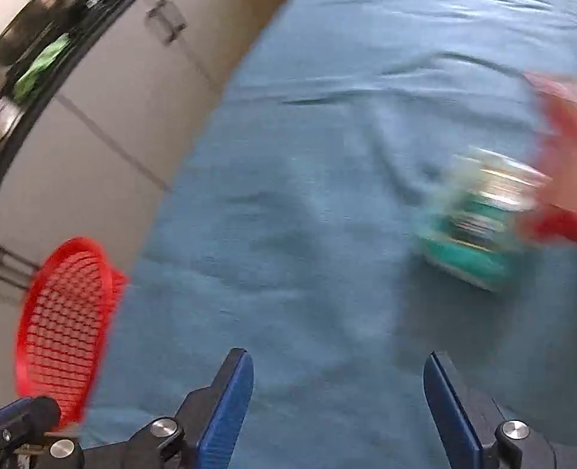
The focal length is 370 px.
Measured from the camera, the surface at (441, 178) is 21.9 cm away.
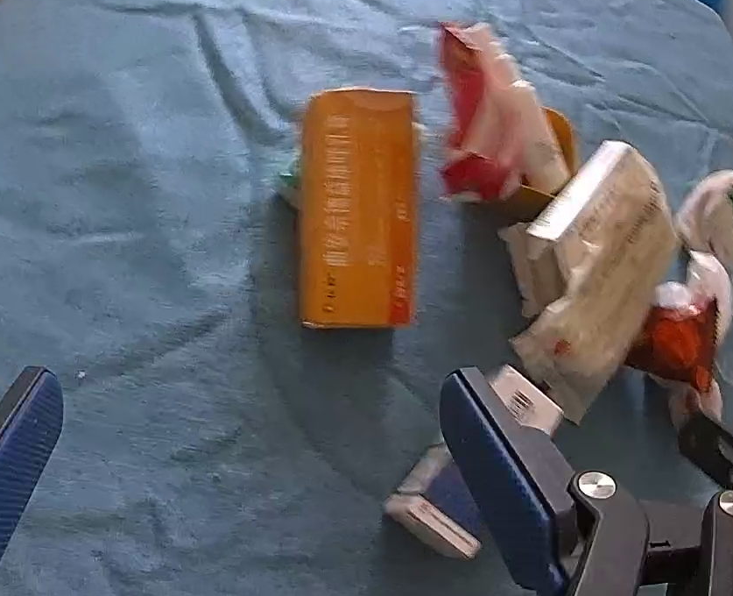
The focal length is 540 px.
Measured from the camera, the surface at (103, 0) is 28.4 cm away.
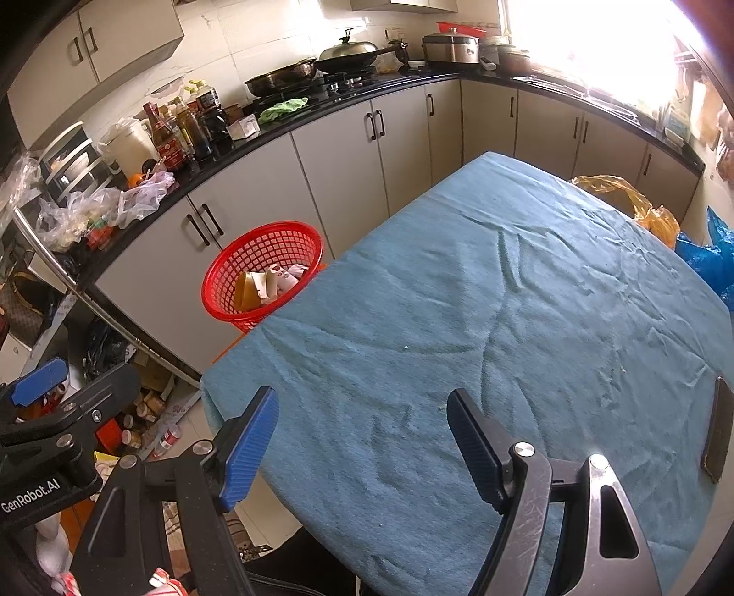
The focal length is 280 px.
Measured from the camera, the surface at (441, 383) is 26.3 cm away.
